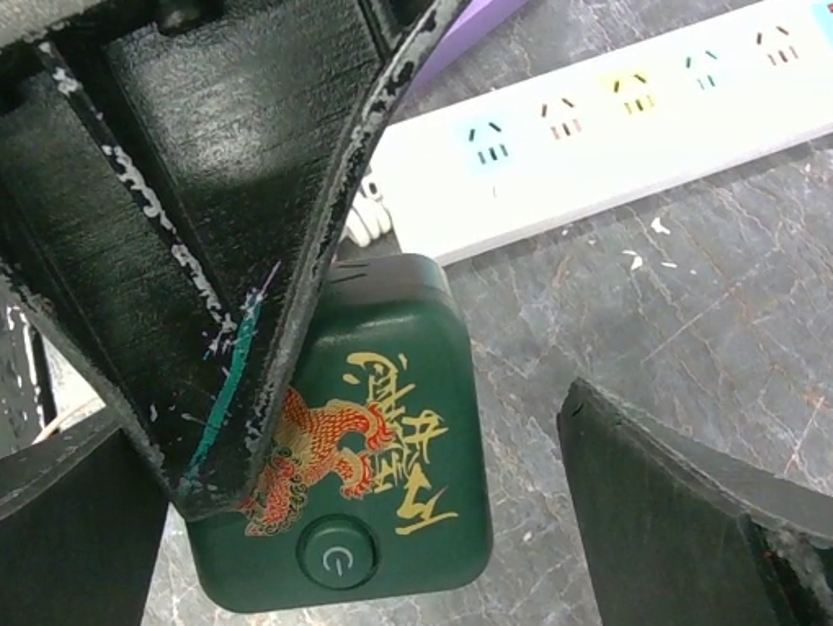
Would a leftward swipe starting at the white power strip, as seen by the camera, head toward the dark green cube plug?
Yes
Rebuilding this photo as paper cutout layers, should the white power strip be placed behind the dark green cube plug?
Yes
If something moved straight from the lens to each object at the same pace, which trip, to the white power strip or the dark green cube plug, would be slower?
The white power strip
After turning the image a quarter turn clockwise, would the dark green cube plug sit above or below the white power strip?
Above
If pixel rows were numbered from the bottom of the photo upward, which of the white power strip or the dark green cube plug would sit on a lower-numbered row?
The dark green cube plug
